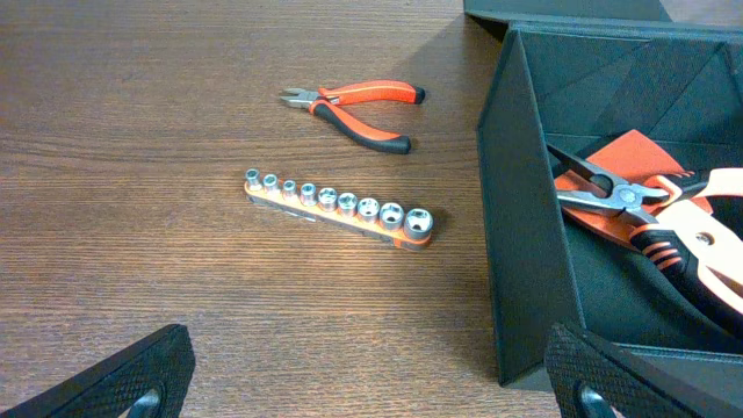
Which way must you shift to be aligned with the orange-and-black handle at [702, 286]: left or right? Reply in plain English.

Confirmed: right.

How far in front of the tool tip does the orange-and-black handle at [702, 286] sit along the tool axis, ignoring sideways offset? A rough figure will do. Reply in plain English.

About 89 mm along the axis.

